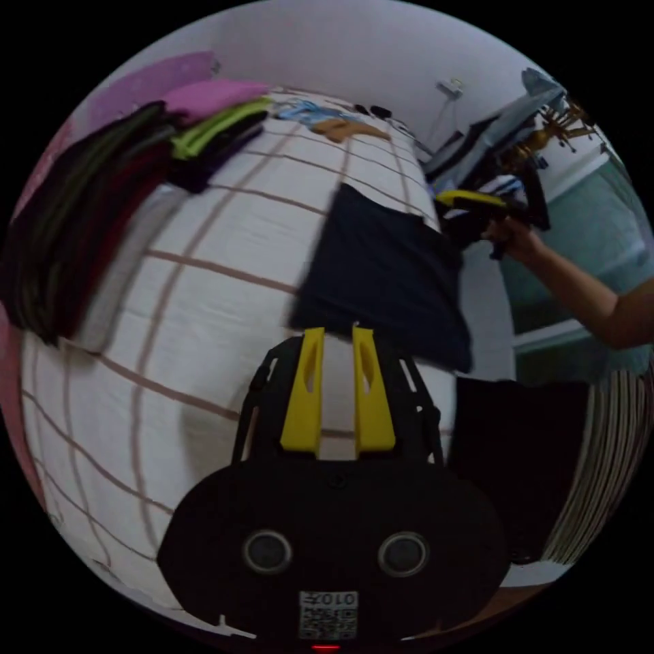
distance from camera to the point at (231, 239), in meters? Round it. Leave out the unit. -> 0.25
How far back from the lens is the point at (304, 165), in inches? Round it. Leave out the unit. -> 13
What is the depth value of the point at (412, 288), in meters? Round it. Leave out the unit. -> 0.31
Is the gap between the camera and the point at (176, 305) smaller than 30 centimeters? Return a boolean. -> true
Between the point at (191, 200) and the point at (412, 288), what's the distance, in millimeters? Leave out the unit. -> 431
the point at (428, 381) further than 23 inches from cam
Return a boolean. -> false
